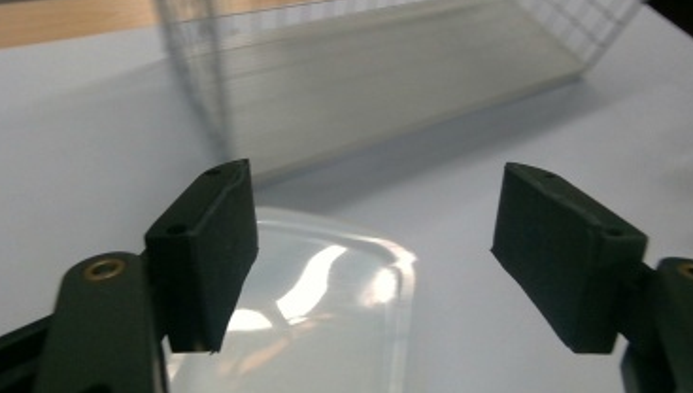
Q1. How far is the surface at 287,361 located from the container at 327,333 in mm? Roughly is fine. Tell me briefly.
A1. Somewhere around 29mm.

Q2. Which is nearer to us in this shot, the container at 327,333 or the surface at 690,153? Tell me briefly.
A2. The container at 327,333 is the nearer one.

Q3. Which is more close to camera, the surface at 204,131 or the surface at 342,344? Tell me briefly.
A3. The surface at 342,344 is closer.

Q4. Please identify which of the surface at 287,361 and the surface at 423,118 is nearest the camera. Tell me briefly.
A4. The closer one is the surface at 287,361.

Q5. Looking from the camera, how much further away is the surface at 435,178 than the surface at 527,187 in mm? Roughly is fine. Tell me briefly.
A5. About 239mm.

